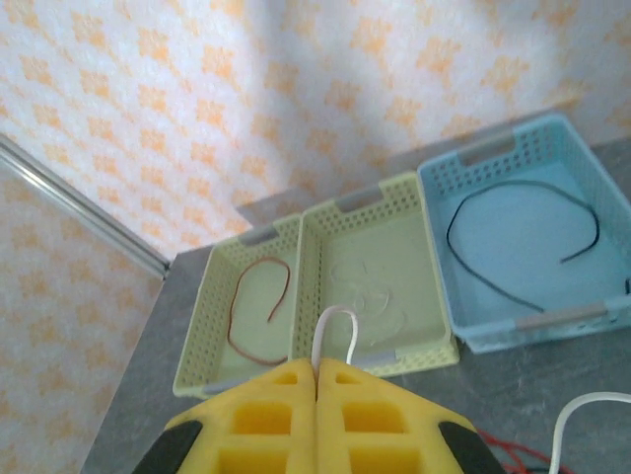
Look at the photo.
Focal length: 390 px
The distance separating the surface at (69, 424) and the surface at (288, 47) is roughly 807 mm.
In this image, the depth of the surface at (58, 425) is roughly 737 mm.
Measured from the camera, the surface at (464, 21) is 473 mm away.
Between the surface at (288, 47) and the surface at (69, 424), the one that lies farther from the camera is the surface at (69, 424).
